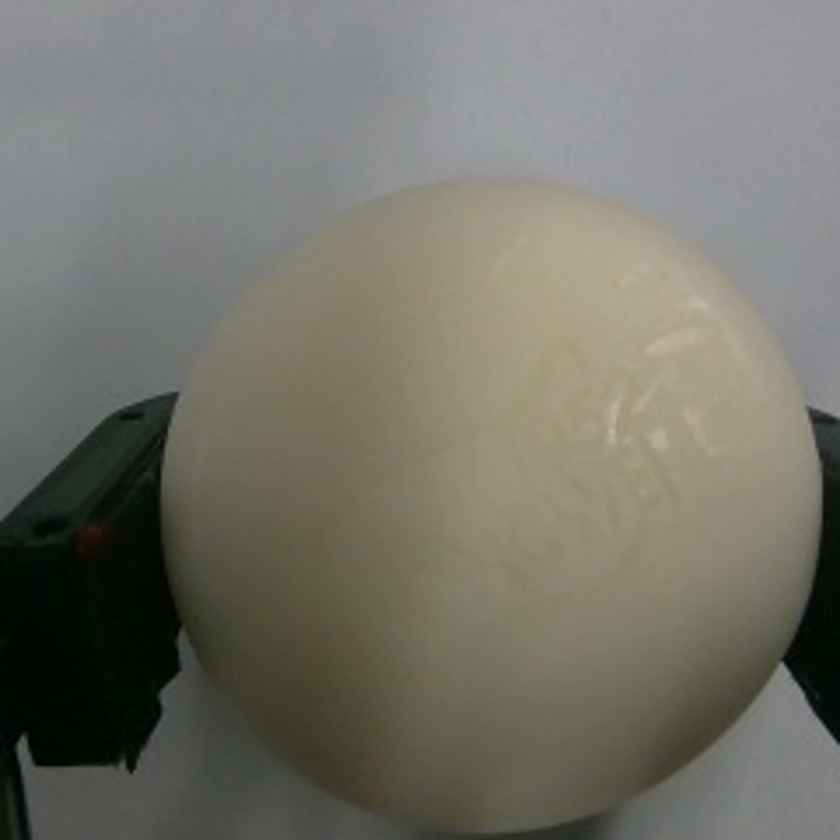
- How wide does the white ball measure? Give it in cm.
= 6.0
